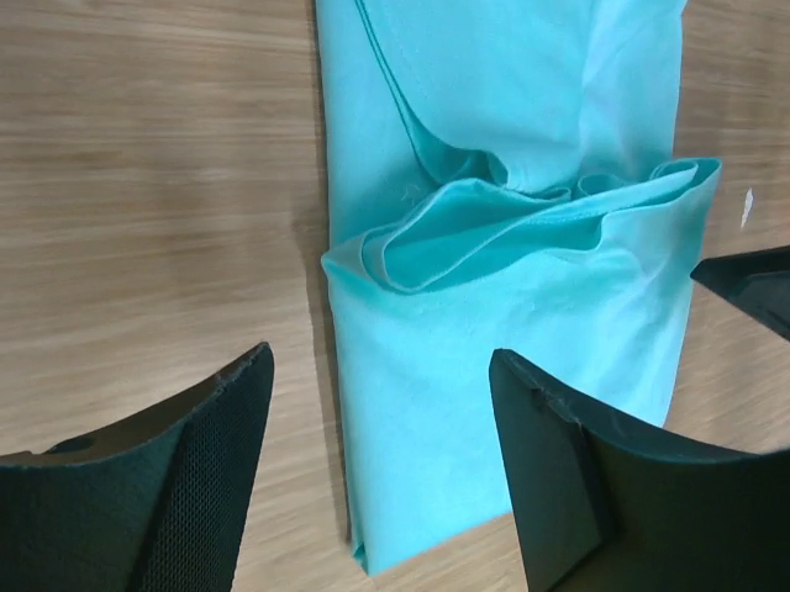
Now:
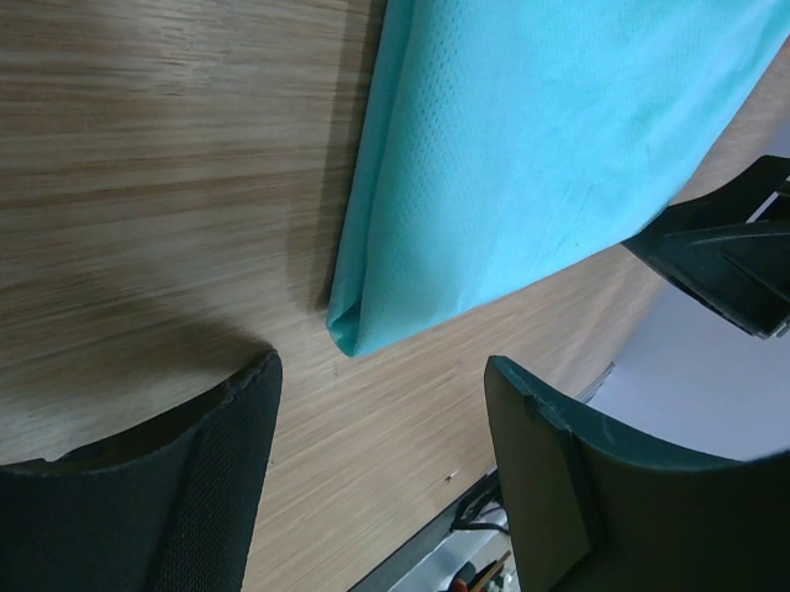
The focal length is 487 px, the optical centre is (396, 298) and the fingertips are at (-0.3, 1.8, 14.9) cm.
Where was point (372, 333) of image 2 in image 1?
[376, 549]
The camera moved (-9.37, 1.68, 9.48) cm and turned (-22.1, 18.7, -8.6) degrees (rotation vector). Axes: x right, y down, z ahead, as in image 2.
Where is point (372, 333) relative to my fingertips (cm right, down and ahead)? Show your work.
Match in image 1: (376, 549)
Lens distortion: small
Corrected for the turn = (376, 549) rotated by (22.1, -18.7, 8.6) degrees = (196, 334)
Shift in x = 196 - 372 = -176 px
Pixels from centre = 196 - 396 = -200 px
Depth = (focal length * move right - pixels from centre * move ahead) / shift = (487 * (-9.37) - (-200) * 9.48) / (-176) = (-4563.19 - (-1896)) / (-176) = -2667.19 / (-176) = 15.2 cm
Right of the camera = (x - centre x) * depth / focal length = (372 - 396) * 15.2 / 487 = -0.7 cm
Down from the camera = (y - centre y) * depth / focal length = (333 - 298) * 15.2 / 487 = 1.1 cm
From the fingertips = (right, down, depth) - fingertips = (-0.7, 1.1, 15.2) - (-0.3, 1.8, 14.9) = (-0.4, -0.7, 0.3) cm
Between the fingers? maybe
